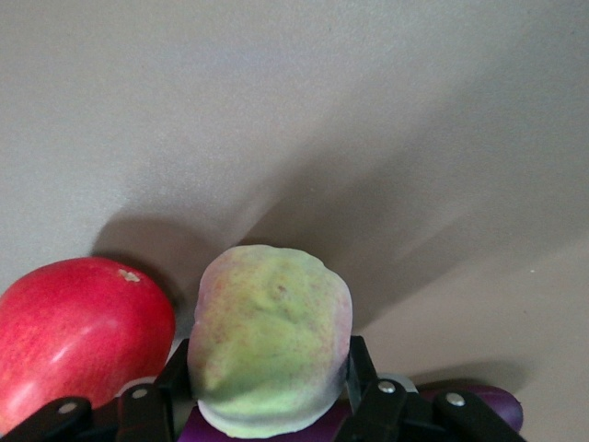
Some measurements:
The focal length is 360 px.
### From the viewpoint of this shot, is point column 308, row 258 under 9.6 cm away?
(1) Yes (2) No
2

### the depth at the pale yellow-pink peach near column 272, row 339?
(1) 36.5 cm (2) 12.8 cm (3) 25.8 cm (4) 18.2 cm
2

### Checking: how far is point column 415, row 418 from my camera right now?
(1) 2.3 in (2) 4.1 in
2

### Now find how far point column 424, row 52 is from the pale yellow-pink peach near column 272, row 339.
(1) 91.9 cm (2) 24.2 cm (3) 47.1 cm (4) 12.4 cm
4

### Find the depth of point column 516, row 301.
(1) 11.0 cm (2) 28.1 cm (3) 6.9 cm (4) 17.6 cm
4

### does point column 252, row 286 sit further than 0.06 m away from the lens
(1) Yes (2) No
1

